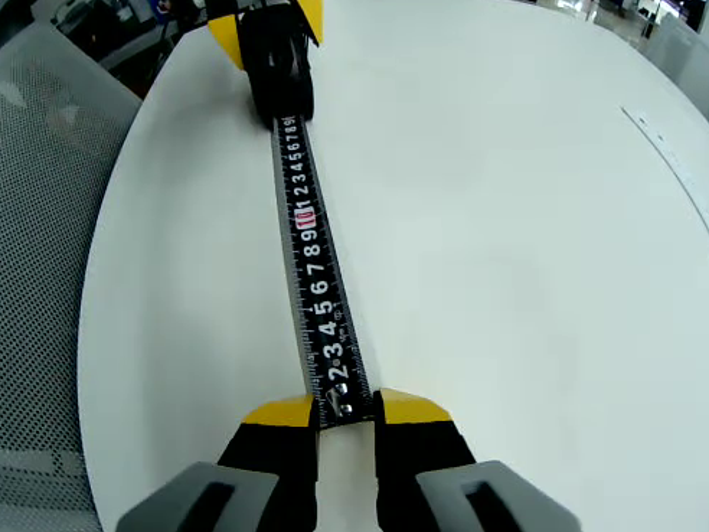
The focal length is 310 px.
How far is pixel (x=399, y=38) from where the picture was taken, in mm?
Pixel (x=399, y=38) has a depth from the camera of 287 millimeters.
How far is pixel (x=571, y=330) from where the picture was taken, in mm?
Pixel (x=571, y=330) has a depth from the camera of 138 millimeters.
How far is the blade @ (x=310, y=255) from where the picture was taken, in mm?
The blade @ (x=310, y=255) has a depth from the camera of 152 millimeters.
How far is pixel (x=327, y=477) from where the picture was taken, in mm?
Pixel (x=327, y=477) has a depth from the camera of 114 millimeters.
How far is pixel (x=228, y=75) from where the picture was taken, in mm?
Pixel (x=228, y=75) has a depth from the camera of 264 millimeters.
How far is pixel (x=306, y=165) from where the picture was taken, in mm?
Pixel (x=306, y=165) has a depth from the camera of 180 millimeters.
